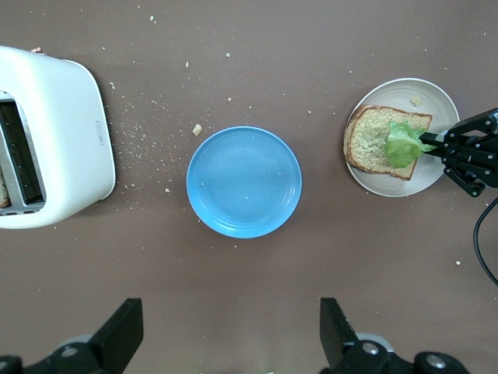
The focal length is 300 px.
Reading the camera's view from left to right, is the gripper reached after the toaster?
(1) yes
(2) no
(1)
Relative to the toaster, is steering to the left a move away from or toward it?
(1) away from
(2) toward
(2)
